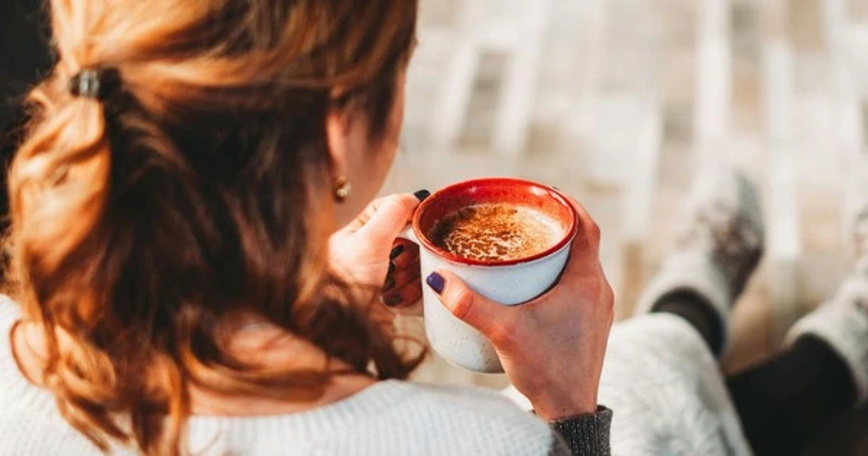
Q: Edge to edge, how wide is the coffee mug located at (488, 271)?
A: 0.081m
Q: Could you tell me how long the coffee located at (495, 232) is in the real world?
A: 0.072m
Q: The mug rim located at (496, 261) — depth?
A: 0.755m
